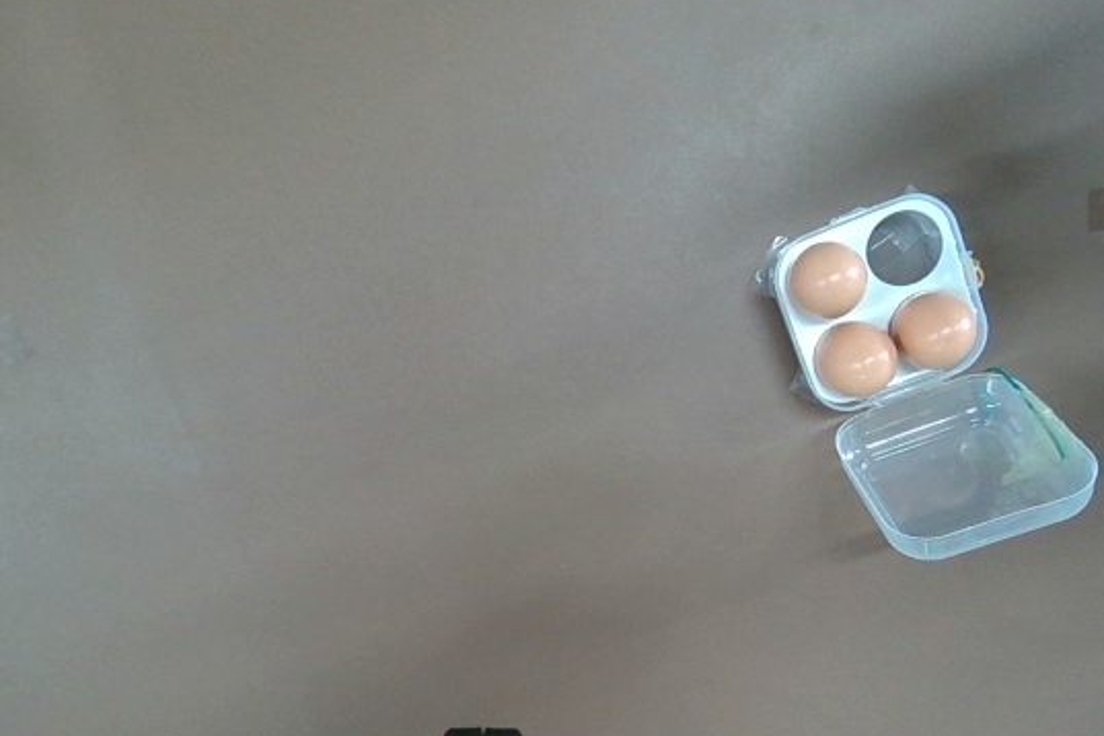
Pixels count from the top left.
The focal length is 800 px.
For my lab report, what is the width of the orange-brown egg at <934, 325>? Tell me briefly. Looks like 42mm.
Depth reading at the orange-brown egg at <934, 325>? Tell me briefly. 422mm.
